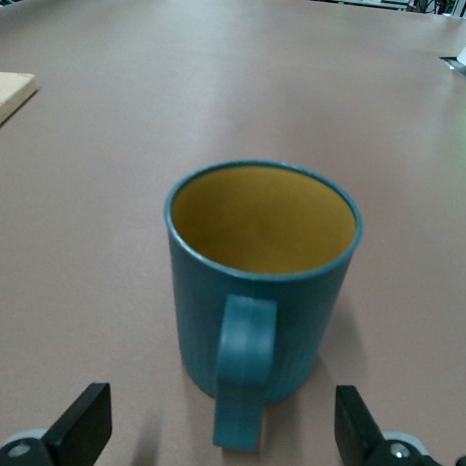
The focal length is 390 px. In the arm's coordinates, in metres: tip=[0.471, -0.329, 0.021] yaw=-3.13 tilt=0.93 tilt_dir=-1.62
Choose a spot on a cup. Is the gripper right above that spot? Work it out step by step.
Cup: at (262, 281)
Going straight down, the gripper lands at: (224, 391)
Offset right in the picture: about 0.011 m
Offset up in the picture: about 0.008 m
Picture right, in the arm's axes = (cos(yaw), sin(yaw)) = (cos(-3.13), sin(-3.13)) = (-1.000, -0.012)
Picture up, in the arm's axes = (-sin(yaw), cos(yaw)) = (0.012, -1.000)
Move = offset right * picture right + offset up * picture up = 0.011 * (-1.000, -0.012) + 0.008 * (0.012, -1.000) = (-0.011, -0.008) m
Target = tip + move = (0.471, -0.329) + (-0.011, -0.008) = (0.460, -0.337) m
Distance to move = sqrt((-0.011)^2 + (-0.008)^2) = 0.014 m
Lined up (within 0.02 m)? 0.014 < 0.02, so yes
